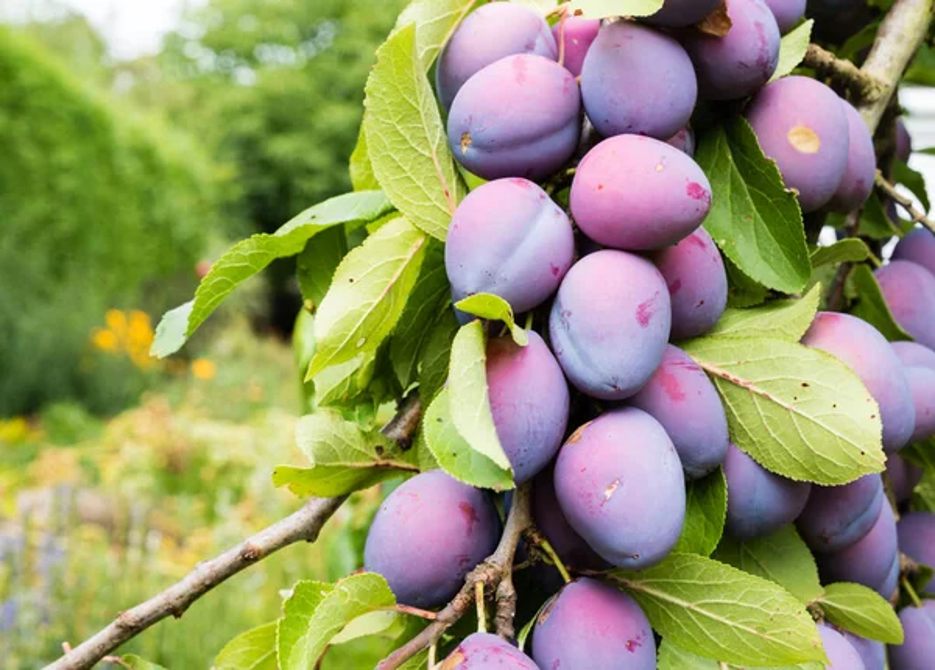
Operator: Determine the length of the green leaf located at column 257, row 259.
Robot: 3.7 inches or so.
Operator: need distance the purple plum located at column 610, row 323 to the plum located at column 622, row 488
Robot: roughly 1.9 inches
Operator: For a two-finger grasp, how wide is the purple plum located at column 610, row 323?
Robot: It's about 1.4 inches across.
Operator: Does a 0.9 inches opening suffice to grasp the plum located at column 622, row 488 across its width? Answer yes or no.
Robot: No.
